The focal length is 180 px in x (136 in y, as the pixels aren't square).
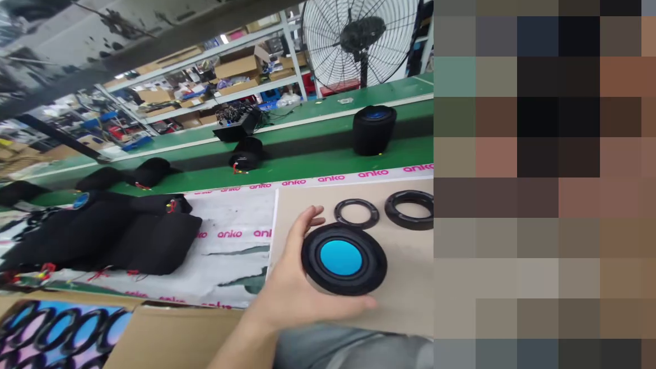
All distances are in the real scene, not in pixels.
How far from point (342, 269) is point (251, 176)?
468 mm

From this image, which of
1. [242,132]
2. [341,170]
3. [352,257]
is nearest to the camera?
[352,257]

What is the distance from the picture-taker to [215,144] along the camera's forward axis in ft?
2.273

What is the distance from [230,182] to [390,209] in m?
0.485

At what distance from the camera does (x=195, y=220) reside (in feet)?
1.169

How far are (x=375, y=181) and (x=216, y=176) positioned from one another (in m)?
0.513

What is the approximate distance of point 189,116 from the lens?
191.2 cm

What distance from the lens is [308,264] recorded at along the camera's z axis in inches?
7.63

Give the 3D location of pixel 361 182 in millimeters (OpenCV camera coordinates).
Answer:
(72, -8, 433)

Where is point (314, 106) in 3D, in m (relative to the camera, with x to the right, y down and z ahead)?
(-0.063, -0.494, 0.818)

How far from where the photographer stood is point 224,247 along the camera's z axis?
34.3 centimetres

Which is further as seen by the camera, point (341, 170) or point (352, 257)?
point (341, 170)

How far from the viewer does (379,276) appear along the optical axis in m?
0.192

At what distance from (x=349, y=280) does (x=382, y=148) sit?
0.419m

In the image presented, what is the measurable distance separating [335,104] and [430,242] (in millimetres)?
770

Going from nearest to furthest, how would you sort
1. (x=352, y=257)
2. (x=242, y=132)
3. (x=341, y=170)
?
1. (x=352, y=257)
2. (x=341, y=170)
3. (x=242, y=132)

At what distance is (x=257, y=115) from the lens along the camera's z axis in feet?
2.408

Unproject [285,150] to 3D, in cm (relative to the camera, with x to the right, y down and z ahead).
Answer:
(-13.4, -14.7, 54.5)

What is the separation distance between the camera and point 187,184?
0.541 metres

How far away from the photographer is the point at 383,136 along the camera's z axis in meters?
0.461

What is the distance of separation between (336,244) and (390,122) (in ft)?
1.197
